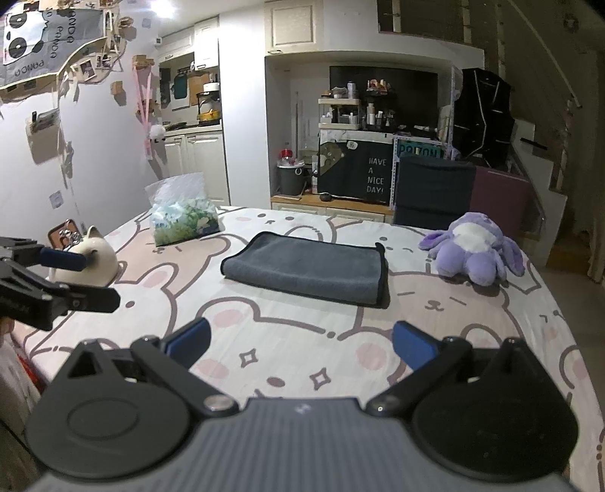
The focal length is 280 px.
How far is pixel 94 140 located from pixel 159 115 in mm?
402

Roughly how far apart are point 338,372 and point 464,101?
79.70 inches

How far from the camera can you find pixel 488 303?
43.9cm

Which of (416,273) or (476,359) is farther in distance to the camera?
(416,273)

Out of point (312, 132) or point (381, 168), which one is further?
point (312, 132)

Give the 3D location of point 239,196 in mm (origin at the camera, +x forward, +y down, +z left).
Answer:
(2559, -566, 584)

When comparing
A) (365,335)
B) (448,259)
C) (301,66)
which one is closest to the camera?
(365,335)

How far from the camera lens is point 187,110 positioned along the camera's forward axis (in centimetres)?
273.2

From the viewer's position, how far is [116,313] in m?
0.434

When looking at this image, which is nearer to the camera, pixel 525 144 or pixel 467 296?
pixel 467 296

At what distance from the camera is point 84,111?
74.7cm

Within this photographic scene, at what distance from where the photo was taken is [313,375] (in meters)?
0.344

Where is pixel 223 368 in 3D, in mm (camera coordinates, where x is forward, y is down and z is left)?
(349, 150, 106)

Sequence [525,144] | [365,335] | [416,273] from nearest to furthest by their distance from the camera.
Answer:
[365,335] → [416,273] → [525,144]

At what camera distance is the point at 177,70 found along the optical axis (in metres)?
2.538

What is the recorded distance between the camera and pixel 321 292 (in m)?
0.474

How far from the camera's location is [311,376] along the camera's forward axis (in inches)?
13.42

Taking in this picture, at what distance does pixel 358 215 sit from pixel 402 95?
115.9 centimetres

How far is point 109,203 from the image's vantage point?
99.5 centimetres

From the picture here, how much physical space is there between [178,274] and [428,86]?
243.6 centimetres

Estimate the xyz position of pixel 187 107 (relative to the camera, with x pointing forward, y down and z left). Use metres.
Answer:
(2.718, -1.727, 1.318)

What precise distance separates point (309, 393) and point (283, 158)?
237.0 cm

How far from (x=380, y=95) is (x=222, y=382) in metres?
2.216
